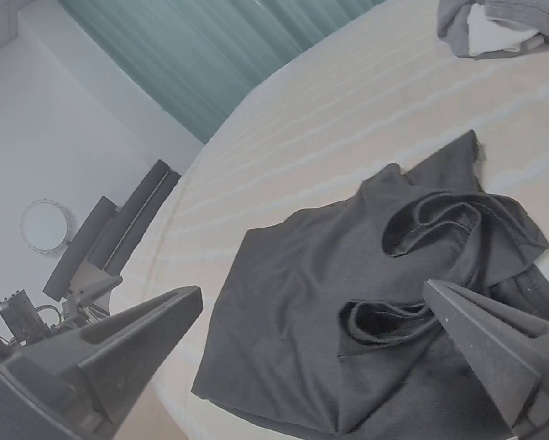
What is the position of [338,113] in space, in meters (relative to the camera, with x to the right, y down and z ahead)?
(0.112, -0.186, 0.378)

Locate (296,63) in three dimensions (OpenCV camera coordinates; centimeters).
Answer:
(10.0, -80.3, 105.3)

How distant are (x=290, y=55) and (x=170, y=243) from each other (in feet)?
4.87

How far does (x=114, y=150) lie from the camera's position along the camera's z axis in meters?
2.18

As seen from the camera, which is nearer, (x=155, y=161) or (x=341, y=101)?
(x=341, y=101)

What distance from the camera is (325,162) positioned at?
0.32m

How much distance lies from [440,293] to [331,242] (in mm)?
115

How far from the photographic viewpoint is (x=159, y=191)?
231.0cm

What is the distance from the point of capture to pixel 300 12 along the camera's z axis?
1.12 m

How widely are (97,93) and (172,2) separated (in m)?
1.20

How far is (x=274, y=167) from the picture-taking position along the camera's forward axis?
437mm

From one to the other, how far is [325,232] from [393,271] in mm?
68

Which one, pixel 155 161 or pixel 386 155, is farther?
pixel 155 161

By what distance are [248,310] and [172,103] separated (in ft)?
8.39

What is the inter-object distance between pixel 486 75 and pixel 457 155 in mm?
153

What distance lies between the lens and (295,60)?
1139mm

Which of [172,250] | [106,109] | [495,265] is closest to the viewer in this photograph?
[495,265]

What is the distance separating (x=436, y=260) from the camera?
0.13 m

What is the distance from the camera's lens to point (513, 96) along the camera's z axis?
0.14 m

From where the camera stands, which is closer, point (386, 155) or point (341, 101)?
point (386, 155)

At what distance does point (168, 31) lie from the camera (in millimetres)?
1494

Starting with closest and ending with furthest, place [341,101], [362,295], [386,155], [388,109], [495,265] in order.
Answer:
[495,265] → [362,295] → [386,155] → [388,109] → [341,101]

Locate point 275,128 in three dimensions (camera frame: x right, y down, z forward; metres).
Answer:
(0.000, -0.229, 0.571)
